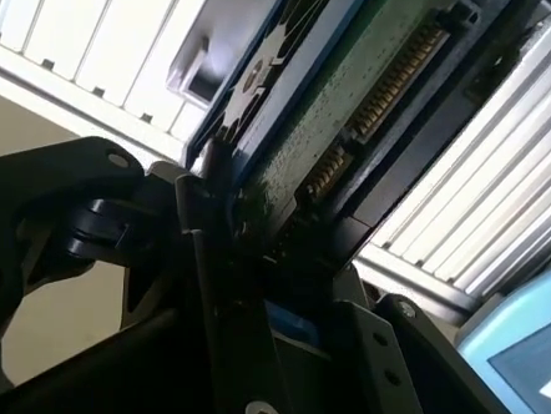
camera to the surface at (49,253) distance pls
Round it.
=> The surface at (49,253) sits about 10 cm away.
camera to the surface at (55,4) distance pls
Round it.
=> The surface at (55,4) sits about 33 cm away.
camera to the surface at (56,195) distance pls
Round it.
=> The surface at (56,195) sits about 9 cm away.
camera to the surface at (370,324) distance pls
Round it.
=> The surface at (370,324) sits about 10 cm away.
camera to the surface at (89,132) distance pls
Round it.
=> The surface at (89,132) sits about 37 cm away.
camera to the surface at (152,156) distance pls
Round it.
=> The surface at (152,156) sits about 39 cm away.
